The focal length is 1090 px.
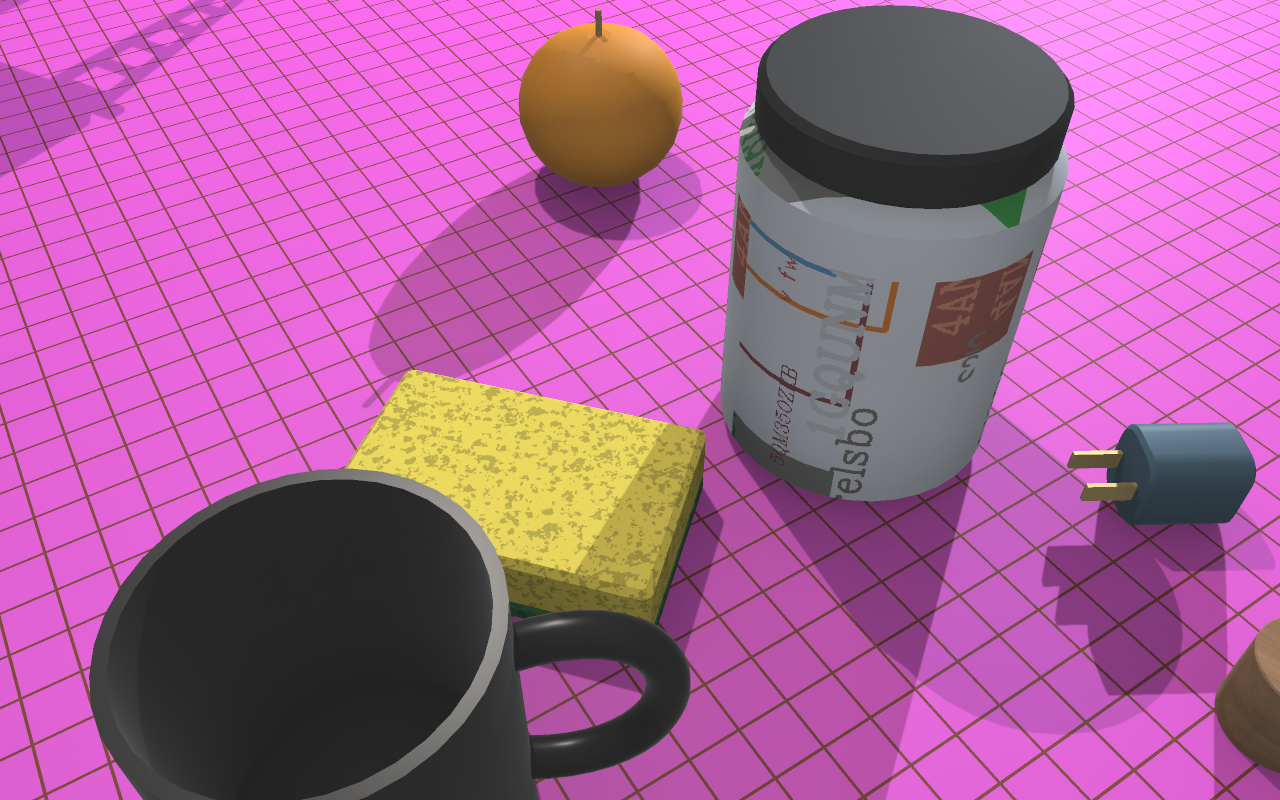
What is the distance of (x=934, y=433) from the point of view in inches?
12.24

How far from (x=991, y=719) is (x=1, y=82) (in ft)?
1.678

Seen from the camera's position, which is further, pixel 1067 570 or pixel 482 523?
pixel 1067 570

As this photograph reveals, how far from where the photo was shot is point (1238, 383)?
14.68 inches

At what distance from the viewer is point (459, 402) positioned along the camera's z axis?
0.330 metres

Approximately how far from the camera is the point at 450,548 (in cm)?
23.4

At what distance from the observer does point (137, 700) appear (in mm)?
212

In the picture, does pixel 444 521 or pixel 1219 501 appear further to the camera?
pixel 1219 501

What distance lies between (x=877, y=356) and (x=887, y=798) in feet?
0.365

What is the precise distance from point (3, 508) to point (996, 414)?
1.036 ft

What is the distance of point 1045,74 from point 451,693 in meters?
0.220

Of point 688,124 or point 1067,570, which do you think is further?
point 688,124

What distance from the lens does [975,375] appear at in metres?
0.300

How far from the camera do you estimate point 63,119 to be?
0.491 m

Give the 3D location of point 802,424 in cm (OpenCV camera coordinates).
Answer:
(4.7, 0.7, 31.4)

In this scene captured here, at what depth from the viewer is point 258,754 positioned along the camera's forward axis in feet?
0.896

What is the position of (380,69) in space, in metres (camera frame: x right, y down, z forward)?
(-0.125, -0.159, 0.523)
